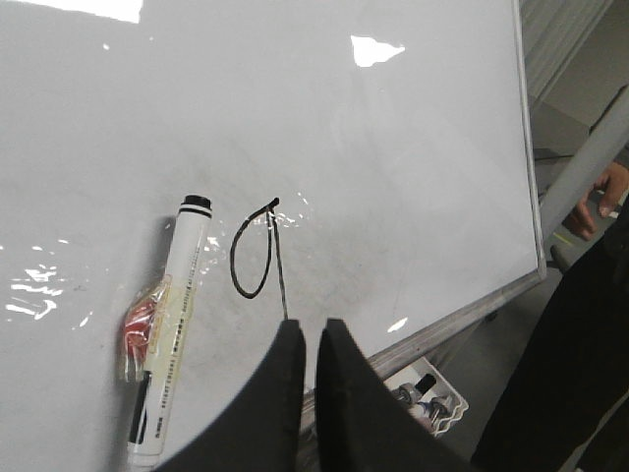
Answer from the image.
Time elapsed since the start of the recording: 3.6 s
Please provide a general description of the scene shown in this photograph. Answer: The photograph shows a glossy white surface viewed at a tilt, with a few small items resting on it and dark gripper fingers at the lower edge. A metal-coloured edge borders the surface, and a small white container holding assorted items is visible beyond it. A person's hand and dark clothing appear at the right side.
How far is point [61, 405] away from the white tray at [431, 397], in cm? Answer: 47.5 centimeters
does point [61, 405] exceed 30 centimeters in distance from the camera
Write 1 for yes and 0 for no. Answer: 0
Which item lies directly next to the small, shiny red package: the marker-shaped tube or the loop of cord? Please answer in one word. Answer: Tube
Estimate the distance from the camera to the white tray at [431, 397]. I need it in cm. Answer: 58.8 centimeters
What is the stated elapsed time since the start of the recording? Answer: The stated elapsed time is 3.6 seconds.
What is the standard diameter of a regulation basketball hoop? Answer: A regulation basketball hoop has an inner diameter of 18 inches, or approximately 46 centimetres.
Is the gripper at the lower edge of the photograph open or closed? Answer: The gripper appears to be slightly open, with a narrow gap between its fingers.
